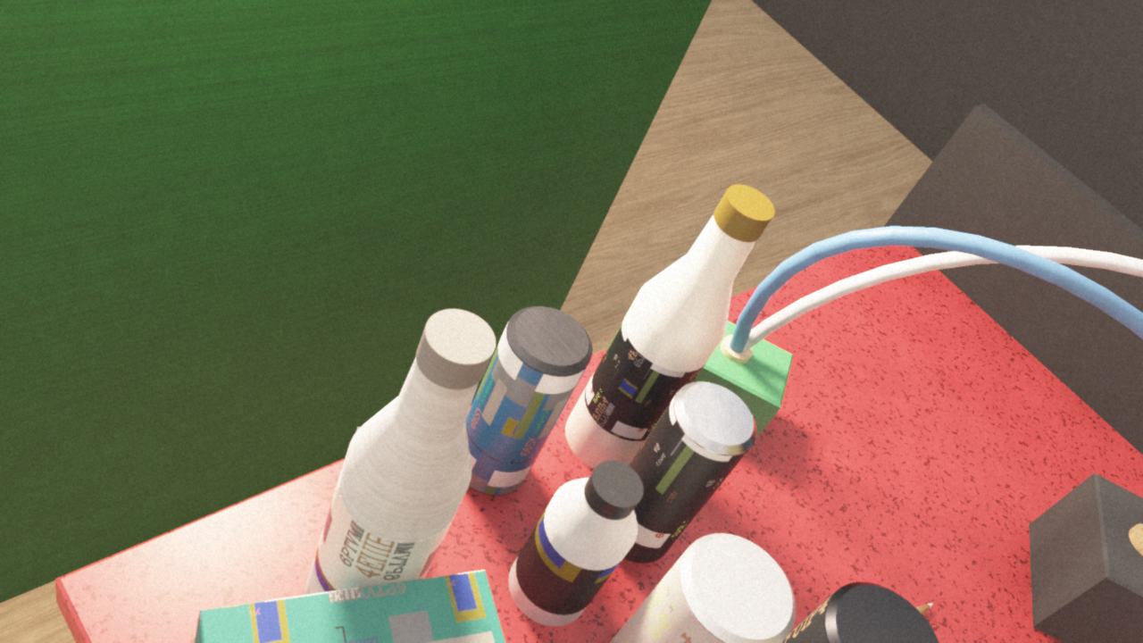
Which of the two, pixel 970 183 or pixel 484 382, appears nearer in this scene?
pixel 484 382

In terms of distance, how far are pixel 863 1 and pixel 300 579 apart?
2714 mm

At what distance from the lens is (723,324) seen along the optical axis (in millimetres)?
592

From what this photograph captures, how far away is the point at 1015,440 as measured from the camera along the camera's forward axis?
863 mm

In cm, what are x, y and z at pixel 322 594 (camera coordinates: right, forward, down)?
(-12.0, 46.5, 13.2)

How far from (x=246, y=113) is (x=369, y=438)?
493 millimetres

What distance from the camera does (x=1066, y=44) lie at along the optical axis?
2.430 metres

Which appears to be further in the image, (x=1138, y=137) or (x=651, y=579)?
(x=1138, y=137)

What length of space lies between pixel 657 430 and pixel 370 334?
71.9 cm

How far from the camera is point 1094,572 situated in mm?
678

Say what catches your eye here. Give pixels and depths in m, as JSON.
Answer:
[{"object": "bottle", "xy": [577, 544], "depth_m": 0.526}]

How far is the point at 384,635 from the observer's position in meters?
0.461

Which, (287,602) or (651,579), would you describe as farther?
(651,579)

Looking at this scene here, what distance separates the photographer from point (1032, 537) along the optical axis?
77.5 centimetres

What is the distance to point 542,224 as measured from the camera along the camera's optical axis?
1294 millimetres

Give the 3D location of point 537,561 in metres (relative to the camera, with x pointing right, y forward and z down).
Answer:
(-0.020, 0.554, 0.138)

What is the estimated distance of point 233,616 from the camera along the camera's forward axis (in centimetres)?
44.3

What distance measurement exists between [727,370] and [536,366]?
0.680 ft
